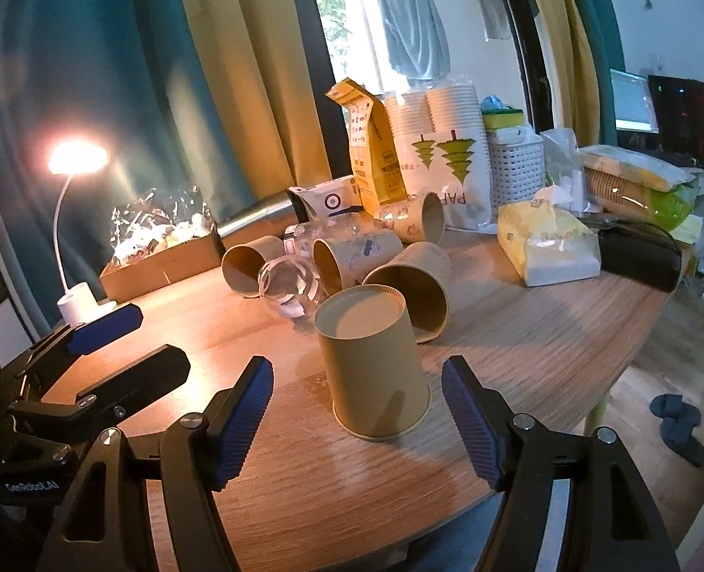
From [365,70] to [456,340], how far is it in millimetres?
1866

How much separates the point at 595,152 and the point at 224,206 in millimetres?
669

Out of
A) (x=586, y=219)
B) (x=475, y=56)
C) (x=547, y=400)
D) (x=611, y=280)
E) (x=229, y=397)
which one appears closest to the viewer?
(x=229, y=397)

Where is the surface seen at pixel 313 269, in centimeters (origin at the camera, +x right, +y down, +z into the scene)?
(-4.0, -1.8, 31.9)

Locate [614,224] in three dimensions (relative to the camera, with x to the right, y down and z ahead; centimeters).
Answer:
(29.7, -6.7, 24.5)

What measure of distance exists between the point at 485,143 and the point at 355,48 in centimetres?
170.2

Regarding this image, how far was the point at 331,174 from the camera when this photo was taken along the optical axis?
0.639m

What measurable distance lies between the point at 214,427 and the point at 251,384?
26mm

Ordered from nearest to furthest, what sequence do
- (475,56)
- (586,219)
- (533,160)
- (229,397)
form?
(229,397)
(586,219)
(533,160)
(475,56)

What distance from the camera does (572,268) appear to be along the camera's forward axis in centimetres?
24.8

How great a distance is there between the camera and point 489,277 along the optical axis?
0.995 feet

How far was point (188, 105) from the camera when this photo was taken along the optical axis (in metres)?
0.423

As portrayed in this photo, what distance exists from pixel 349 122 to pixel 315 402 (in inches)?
20.99

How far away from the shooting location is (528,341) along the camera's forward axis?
213 mm

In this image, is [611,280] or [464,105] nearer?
[611,280]

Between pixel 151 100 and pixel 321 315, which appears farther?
pixel 151 100

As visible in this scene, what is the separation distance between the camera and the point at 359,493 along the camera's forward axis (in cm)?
14.5

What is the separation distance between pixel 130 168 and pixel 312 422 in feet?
1.979

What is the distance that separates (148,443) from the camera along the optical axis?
0.067 meters

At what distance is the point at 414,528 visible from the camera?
0.119 meters

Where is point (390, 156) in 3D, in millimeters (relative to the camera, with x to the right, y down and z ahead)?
(63, -211, 467)

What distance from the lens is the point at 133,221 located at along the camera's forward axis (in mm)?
487

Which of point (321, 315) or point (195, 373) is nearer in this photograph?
point (321, 315)
